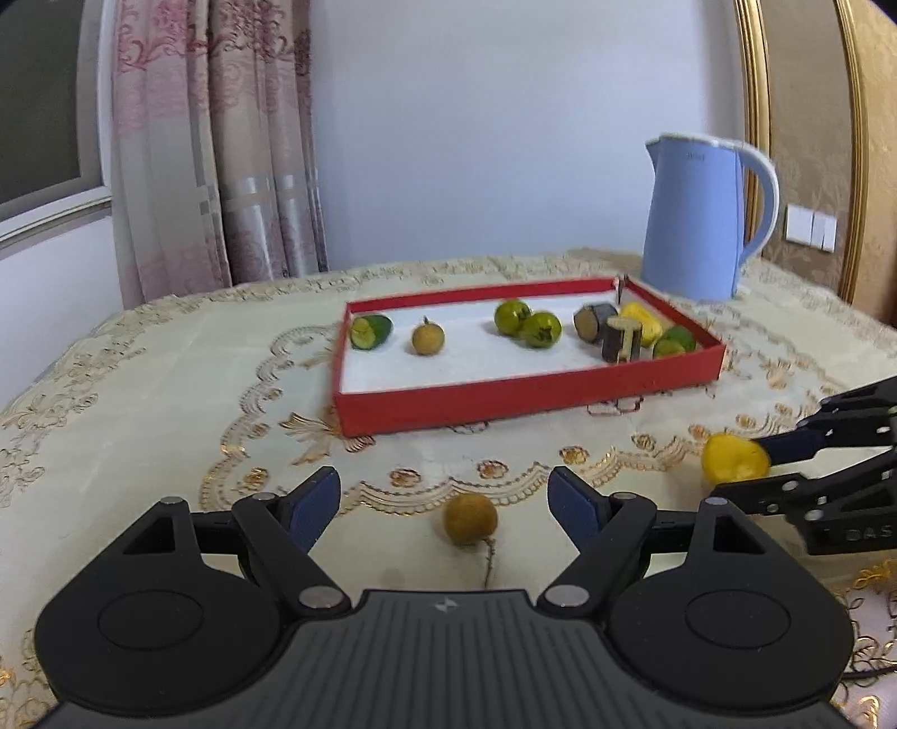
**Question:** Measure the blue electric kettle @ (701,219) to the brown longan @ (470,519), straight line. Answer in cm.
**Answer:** 51.1 centimetres.

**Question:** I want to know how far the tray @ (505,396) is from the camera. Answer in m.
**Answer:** 0.279 metres.

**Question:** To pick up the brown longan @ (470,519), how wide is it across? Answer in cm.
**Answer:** 2.8 centimetres.

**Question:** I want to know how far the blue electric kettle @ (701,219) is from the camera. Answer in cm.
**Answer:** 46.4 centimetres.

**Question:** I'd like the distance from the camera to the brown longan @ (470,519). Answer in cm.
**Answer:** 19.4 centimetres.

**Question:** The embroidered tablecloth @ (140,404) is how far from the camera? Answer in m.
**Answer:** 0.323 metres.

